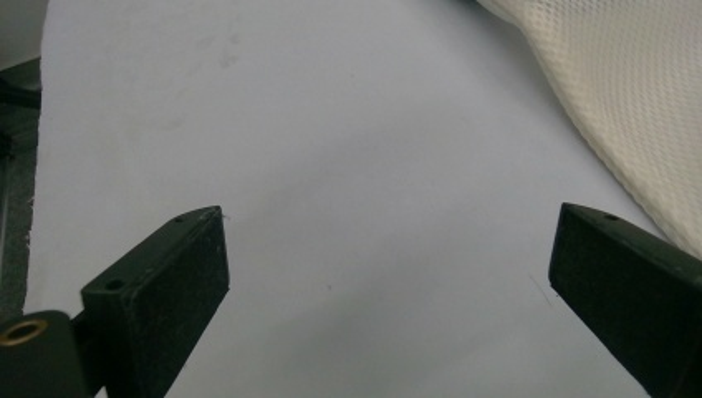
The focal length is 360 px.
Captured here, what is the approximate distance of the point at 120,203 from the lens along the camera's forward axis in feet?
0.61

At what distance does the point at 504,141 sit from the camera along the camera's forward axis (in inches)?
6.79

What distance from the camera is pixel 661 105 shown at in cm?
16.6

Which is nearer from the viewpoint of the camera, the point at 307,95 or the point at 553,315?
the point at 553,315

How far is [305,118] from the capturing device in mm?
197

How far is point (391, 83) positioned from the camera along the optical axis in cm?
20.2

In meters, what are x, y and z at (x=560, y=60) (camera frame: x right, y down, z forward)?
(0.101, -0.067, 0.172)

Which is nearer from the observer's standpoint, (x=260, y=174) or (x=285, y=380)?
(x=285, y=380)

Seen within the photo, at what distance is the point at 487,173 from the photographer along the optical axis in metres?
0.17

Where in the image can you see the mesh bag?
(629, 100)

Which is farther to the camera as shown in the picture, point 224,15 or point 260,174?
point 224,15

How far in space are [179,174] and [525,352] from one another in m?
0.18

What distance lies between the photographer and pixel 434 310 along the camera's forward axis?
0.14m

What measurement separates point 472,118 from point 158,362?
0.17 metres

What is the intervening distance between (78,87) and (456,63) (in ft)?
0.81

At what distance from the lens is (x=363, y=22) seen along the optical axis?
23.3cm

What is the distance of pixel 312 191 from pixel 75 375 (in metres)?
0.13

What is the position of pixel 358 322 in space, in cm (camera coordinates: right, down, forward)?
(0.3, 4.8, 13.9)
